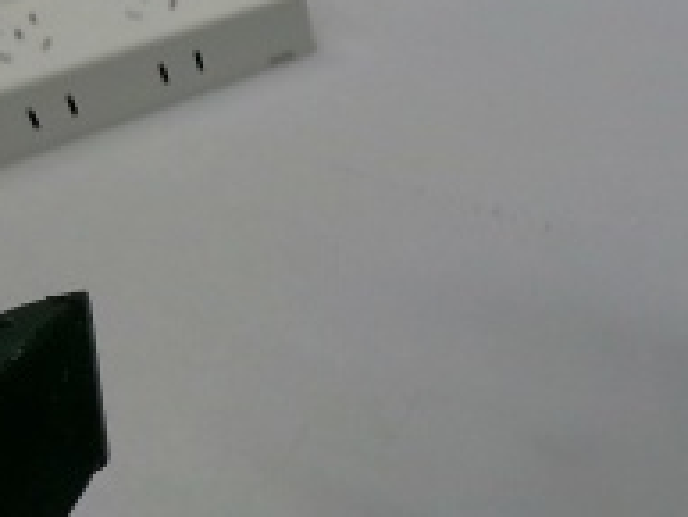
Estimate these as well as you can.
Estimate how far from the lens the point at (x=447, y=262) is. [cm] About 19.6 centimeters
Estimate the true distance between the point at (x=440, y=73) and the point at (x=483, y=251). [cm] About 9.0 centimeters
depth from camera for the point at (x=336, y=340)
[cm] About 18.3 centimeters
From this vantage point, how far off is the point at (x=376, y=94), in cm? About 25.8 centimeters
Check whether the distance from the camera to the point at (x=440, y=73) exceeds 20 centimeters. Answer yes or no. Yes
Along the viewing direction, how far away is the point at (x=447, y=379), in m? About 0.170 meters
